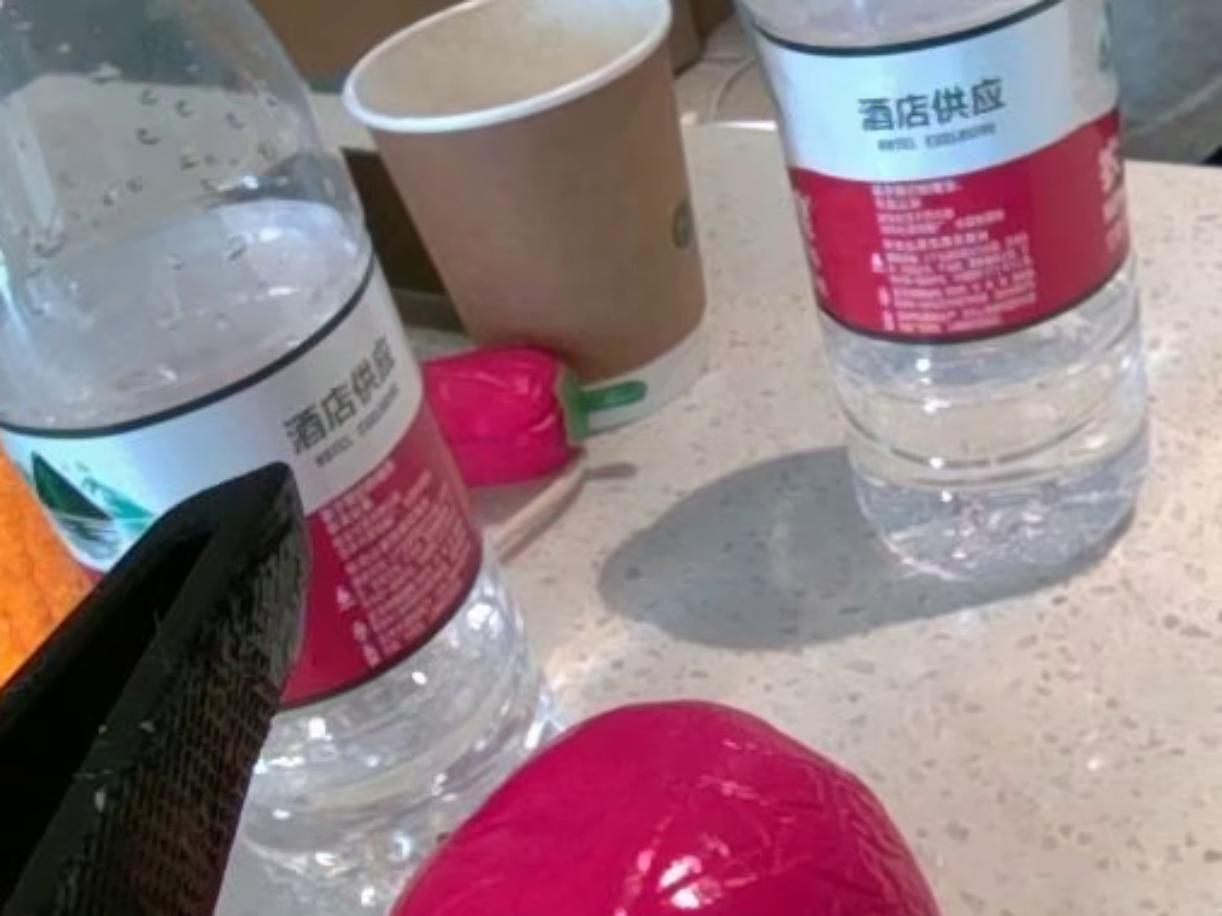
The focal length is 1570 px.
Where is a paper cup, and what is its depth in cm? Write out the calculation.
Pixel: (507, 198)
Edge pixels: (438, 267), (678, 137)
Apparent size = sqrt((678 - 438)^2 + (267 - 137)^2) = 273 px
Actual size: about 6.5 cm
Depth = focal length * actual size / apparent size = 1570 * 6.5 / 273 = 37.4 cm
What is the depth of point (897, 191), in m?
0.274
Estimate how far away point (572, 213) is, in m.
0.363
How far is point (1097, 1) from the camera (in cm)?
27.0
